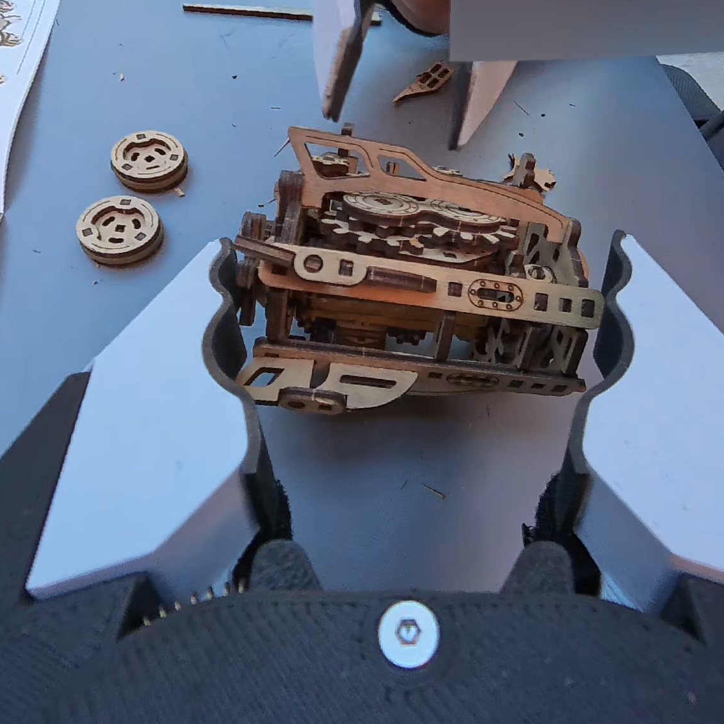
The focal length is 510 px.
### Estimate the camera's range to the model at (409, 288). Use a full sentence.
The camera sees the model at (409, 288) at a depth of 11.3 cm.

### Estimate the camera's range to the surface at (40, 320). Use a full sentence.
The camera sees the surface at (40, 320) at a depth of 18.1 cm.

### Estimate the camera's range to the surface at (665, 535). Use a full sentence.
The camera sees the surface at (665, 535) at a depth of 6.2 cm.

### Estimate the camera's range to the surface at (255, 537). Use a full sentence.
The camera sees the surface at (255, 537) at a depth of 8.5 cm.

### Estimate the camera's range to the surface at (407, 204). Use a full sentence.
The camera sees the surface at (407, 204) at a depth of 12.4 cm.

### Estimate the camera's range to the surface at (618, 392). Use a full sentence.
The camera sees the surface at (618, 392) at a depth of 7.9 cm.

### Could you figure out which of the surface at (58, 128) and the surface at (563, 220) is farther away? Use a full sentence.
Of the surface at (58, 128) and the surface at (563, 220), the one with the larger depth is the surface at (58, 128).

